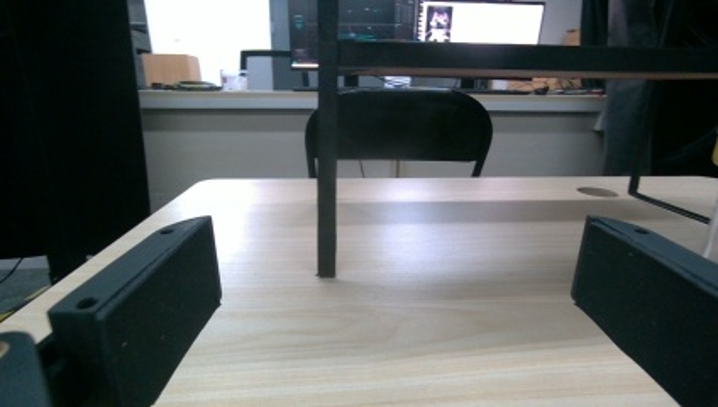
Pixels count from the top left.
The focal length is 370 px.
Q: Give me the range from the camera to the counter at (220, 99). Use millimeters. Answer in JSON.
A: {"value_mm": 1409}
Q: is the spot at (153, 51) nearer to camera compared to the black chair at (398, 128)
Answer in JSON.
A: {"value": false}
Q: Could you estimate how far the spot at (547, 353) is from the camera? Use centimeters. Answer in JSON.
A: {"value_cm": 23}
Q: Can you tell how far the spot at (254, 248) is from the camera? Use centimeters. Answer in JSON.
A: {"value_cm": 38}
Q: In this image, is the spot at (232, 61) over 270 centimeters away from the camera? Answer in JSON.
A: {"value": true}
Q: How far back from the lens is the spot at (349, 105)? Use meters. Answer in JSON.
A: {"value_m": 0.77}
